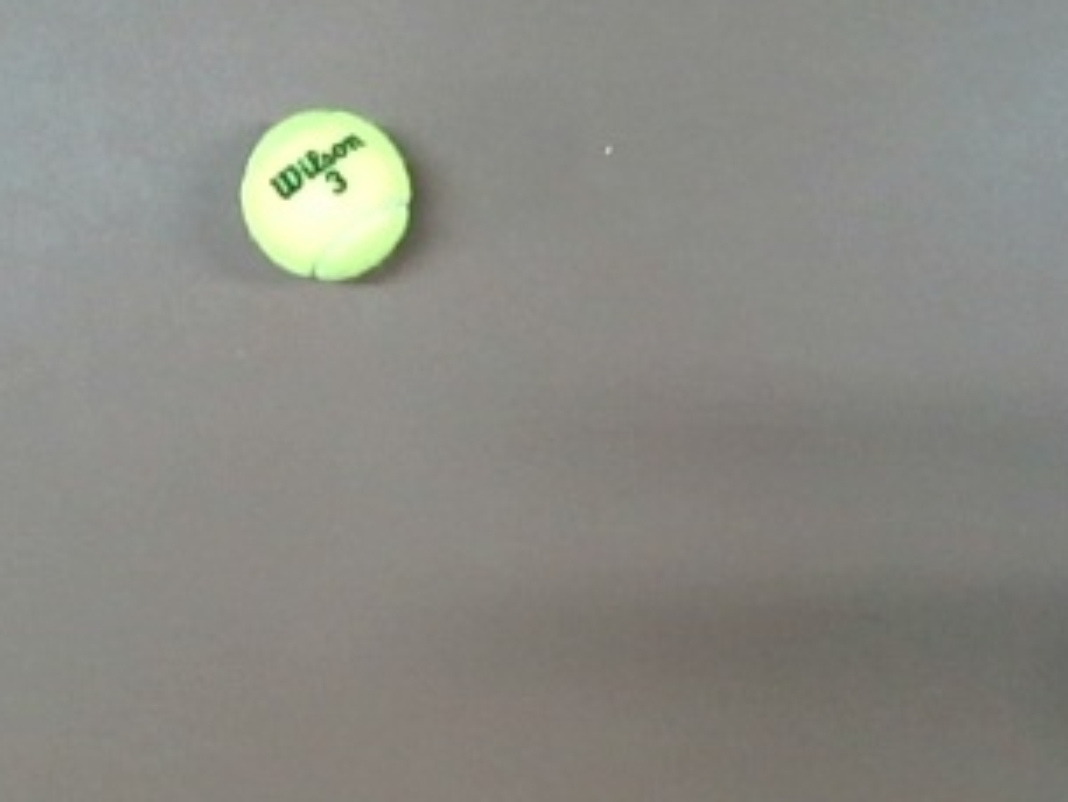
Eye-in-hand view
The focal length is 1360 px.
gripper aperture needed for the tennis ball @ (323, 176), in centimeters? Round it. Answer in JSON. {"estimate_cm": 7}
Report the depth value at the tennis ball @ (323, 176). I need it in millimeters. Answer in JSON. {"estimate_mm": 530}
